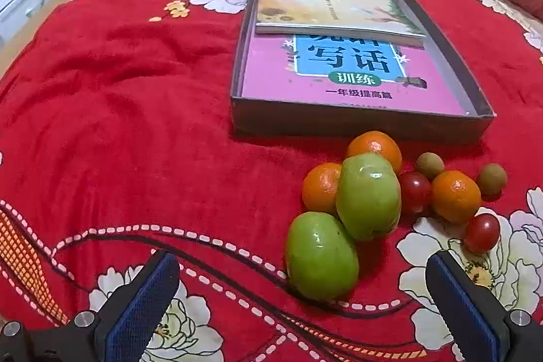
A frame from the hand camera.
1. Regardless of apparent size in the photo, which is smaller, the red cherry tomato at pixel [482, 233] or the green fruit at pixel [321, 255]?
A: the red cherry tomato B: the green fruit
A
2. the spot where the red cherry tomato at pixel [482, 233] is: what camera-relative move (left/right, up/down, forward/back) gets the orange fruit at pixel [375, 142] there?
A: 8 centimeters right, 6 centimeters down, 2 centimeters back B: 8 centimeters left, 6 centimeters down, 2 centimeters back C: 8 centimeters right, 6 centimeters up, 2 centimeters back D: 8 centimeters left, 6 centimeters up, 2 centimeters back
A
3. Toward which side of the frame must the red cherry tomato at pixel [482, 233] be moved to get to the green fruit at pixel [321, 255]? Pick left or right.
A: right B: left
B
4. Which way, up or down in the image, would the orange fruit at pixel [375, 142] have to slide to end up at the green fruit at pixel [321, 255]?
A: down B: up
A
